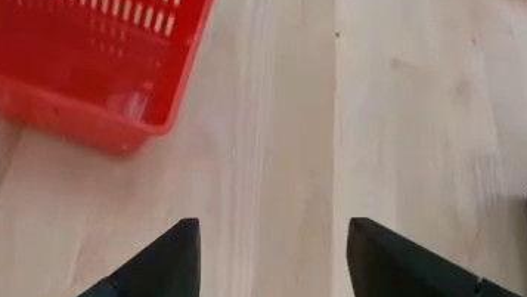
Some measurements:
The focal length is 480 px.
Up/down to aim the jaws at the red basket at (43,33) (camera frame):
up
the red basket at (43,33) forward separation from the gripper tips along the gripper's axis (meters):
0.20
